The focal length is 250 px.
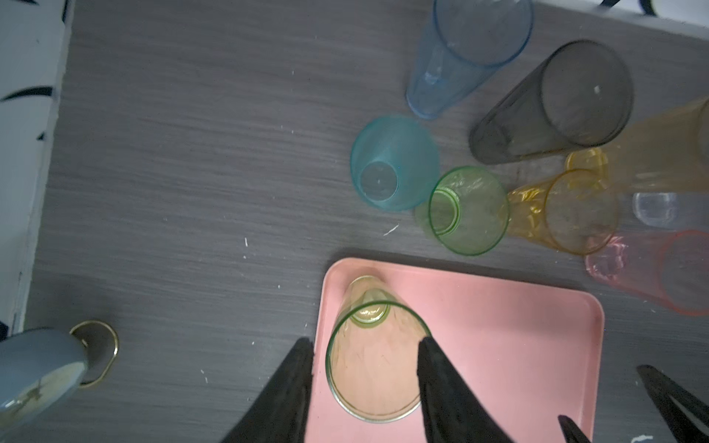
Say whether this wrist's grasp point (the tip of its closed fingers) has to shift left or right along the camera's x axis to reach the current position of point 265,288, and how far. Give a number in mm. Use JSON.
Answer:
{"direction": "left", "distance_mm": 124}

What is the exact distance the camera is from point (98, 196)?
305 mm

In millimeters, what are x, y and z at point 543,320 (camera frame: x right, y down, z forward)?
(248, 139, 340)

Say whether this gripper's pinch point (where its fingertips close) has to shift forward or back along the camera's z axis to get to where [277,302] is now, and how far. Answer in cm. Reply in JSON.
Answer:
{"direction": "forward", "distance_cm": 22.4}

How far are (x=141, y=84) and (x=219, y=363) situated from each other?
34.2 centimetres

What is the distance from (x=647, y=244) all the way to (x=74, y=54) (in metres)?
0.706

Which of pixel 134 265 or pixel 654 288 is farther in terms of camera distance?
pixel 134 265

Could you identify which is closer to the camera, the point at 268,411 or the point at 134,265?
the point at 268,411

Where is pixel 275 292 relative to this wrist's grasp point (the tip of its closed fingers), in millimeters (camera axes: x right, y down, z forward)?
(-111, 44, 224)

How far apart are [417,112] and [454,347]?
0.978 feet

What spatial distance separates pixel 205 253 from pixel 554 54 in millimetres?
410

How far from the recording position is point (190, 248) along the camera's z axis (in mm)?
311

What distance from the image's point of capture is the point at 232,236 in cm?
31.5

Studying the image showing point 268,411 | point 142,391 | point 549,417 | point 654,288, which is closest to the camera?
point 268,411

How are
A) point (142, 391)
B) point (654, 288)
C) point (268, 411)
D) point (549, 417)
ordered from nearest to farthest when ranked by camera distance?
1. point (268, 411)
2. point (654, 288)
3. point (142, 391)
4. point (549, 417)

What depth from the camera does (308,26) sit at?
328 mm

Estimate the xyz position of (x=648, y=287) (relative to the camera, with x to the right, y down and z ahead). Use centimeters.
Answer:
(31.2, 7.6, 27.0)

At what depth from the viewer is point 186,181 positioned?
312mm

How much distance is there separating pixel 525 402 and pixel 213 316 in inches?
16.81

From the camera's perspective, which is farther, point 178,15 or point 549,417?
point 549,417

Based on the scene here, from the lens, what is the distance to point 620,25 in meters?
0.363

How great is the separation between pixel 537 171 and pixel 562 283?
15.1cm

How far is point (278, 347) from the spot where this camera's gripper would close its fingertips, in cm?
27.1

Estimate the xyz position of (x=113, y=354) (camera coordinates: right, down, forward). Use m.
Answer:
(-0.305, 0.161, 0.302)

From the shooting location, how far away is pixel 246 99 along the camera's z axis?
1.049 ft

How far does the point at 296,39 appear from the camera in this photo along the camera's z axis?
0.326 m

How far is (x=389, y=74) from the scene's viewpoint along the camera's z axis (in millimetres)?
335
